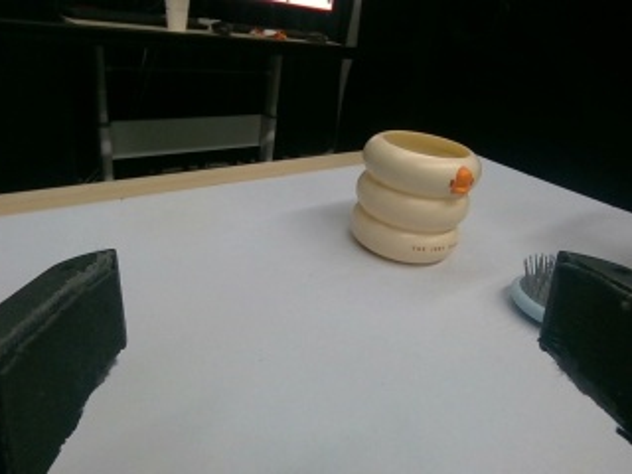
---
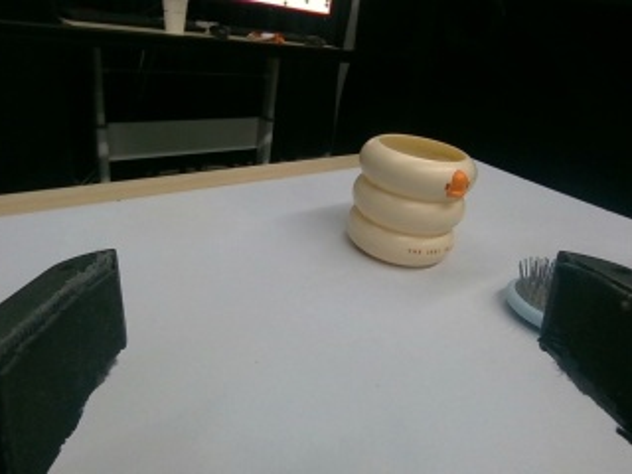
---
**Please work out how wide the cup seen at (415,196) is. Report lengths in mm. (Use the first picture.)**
98

